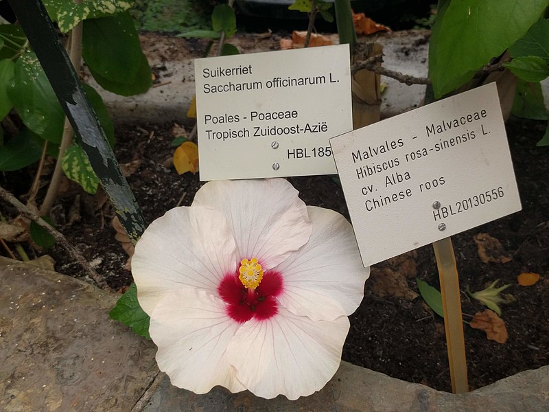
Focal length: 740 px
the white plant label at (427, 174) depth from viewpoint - 40.5 cm.
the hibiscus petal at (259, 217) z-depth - 41.8 cm.
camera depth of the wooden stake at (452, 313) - 41.6 cm.
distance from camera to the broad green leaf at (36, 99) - 47.8 cm.
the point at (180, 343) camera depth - 37.7 cm.
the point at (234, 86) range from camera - 43.0 cm.
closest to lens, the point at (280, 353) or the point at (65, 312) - The point at (280, 353).
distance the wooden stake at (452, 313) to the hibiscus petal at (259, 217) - 12.2 cm.
